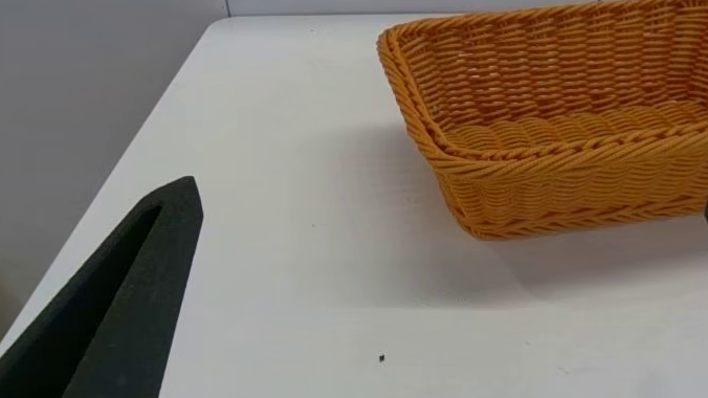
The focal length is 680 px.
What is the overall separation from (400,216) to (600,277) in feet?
0.45

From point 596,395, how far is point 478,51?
0.28m

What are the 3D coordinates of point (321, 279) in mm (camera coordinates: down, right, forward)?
(49, -19, 415)

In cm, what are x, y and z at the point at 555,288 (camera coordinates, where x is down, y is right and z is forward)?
(5.4, 12.2, 39.6)

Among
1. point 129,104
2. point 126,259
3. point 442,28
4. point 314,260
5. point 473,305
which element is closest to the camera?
point 126,259

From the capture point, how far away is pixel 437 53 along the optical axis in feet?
1.68

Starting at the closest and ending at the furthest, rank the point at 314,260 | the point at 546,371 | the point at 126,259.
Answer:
1. the point at 126,259
2. the point at 546,371
3. the point at 314,260

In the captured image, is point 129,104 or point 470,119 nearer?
point 470,119

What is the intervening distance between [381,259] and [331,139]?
142 mm

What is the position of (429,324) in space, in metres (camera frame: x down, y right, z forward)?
(0.071, 0.044, 0.380)

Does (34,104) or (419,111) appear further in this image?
(34,104)

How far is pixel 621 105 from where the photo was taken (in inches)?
21.40

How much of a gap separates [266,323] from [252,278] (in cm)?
4.0

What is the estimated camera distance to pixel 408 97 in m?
0.41

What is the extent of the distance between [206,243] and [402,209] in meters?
0.13

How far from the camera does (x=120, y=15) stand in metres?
0.72

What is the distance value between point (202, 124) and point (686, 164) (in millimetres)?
369

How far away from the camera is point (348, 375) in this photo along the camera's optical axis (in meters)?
0.36

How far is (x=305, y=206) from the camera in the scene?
47.2 cm

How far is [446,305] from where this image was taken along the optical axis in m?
0.39

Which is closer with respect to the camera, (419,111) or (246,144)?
(419,111)

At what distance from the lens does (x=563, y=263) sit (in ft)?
1.35

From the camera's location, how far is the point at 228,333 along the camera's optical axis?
0.39 metres
